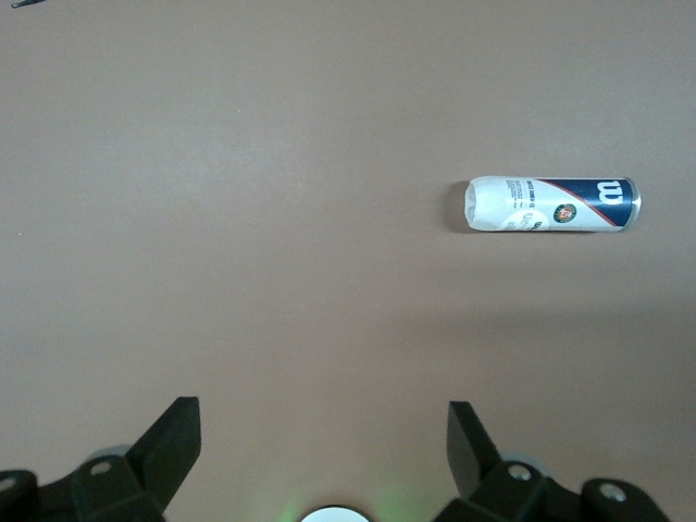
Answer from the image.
how wide would u say the can is
Round it.
~7cm
The length of the can is what? Round it.
~23cm
